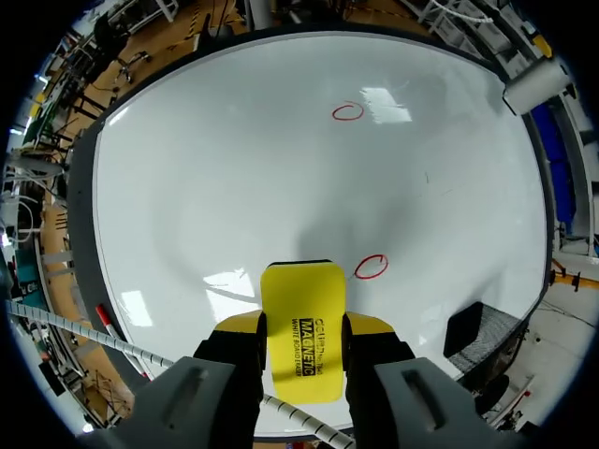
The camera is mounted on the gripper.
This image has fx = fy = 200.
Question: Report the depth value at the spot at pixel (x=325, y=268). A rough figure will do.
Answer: Around 106 millimeters.

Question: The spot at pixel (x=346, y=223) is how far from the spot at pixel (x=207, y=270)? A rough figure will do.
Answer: Around 143 millimeters.

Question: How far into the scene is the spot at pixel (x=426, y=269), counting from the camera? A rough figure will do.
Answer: Around 180 millimeters.

